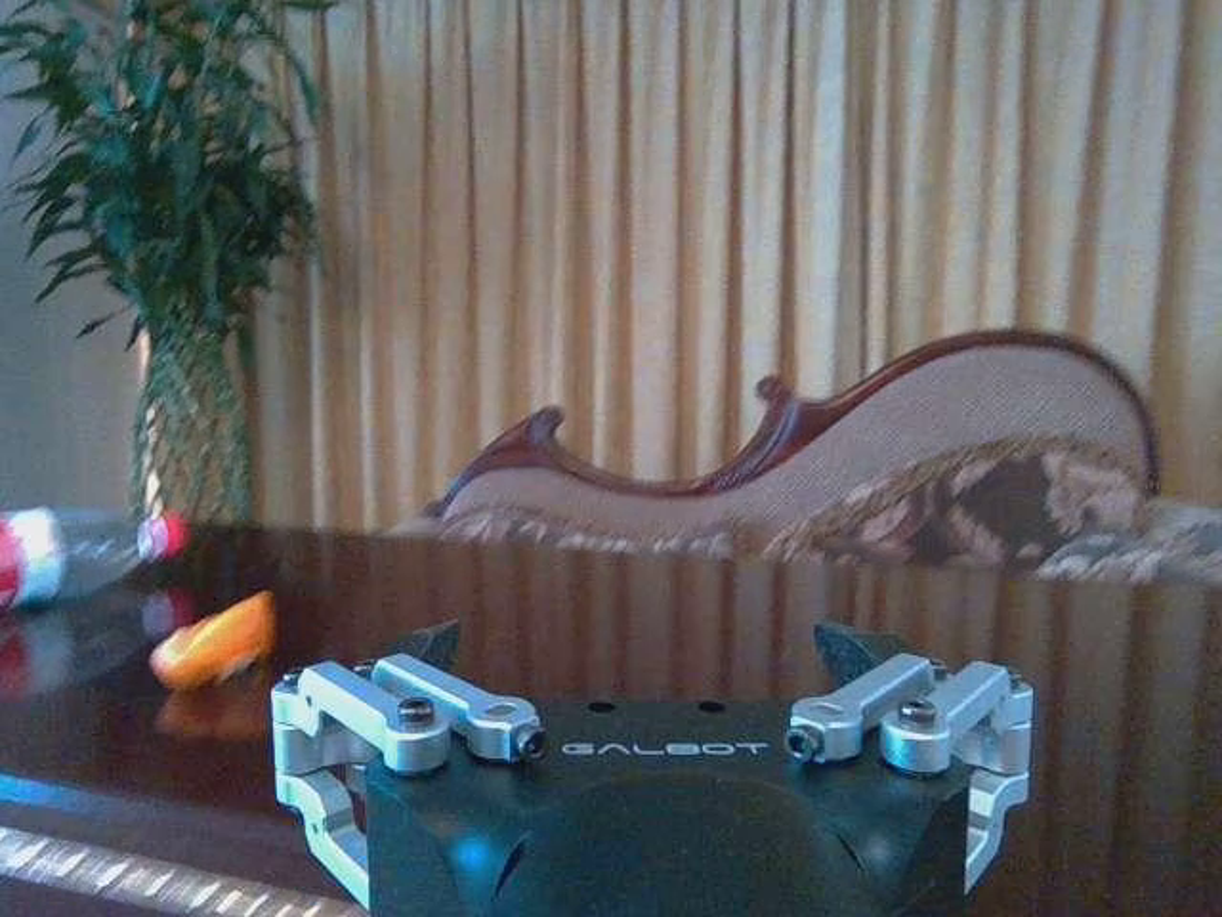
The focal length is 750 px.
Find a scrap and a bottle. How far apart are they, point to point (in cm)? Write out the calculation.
Scrap: pixel (216, 640), depth ≈ 37.4 cm
Bottle: pixel (65, 551), depth ≈ 49.8 cm
Difference in the image plane ≈ 17.0 cm
Depth difference = 49.8 - 37.4 = 12.4 cm
Distance = √(difference in the image plane² + depth difference²) = √(17.0² + 12.4²) = 21.0 cm
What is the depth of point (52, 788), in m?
0.291
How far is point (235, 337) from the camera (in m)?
2.199
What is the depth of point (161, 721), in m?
0.341
